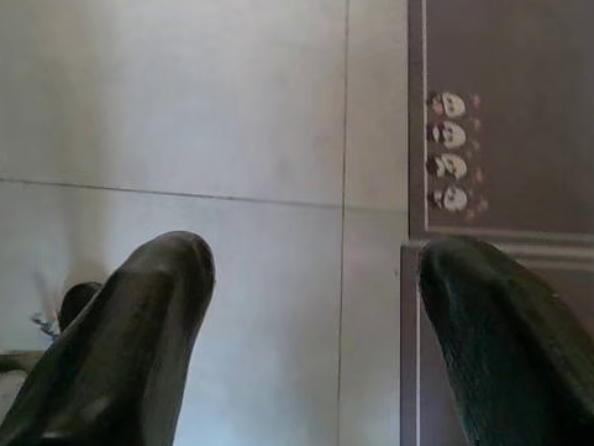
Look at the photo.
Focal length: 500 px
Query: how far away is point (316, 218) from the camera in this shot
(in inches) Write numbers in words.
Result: twenty-nine inches
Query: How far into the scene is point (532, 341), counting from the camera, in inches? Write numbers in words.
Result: three inches
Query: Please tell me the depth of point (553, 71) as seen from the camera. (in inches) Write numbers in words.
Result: thirty-five inches
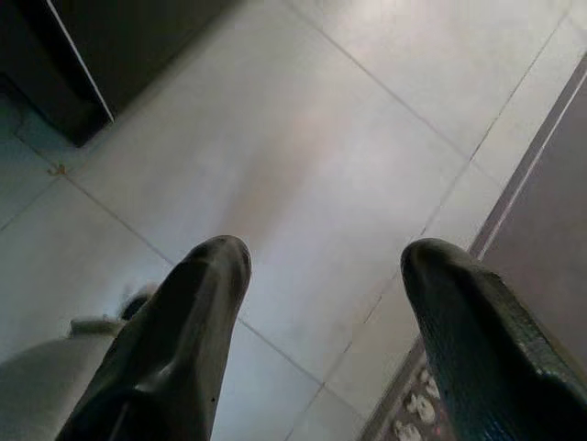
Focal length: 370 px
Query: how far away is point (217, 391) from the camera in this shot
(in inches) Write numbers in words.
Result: three inches
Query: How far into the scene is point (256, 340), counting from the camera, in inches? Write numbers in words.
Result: twenty-six inches
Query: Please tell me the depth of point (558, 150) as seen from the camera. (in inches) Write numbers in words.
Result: thirty-five inches
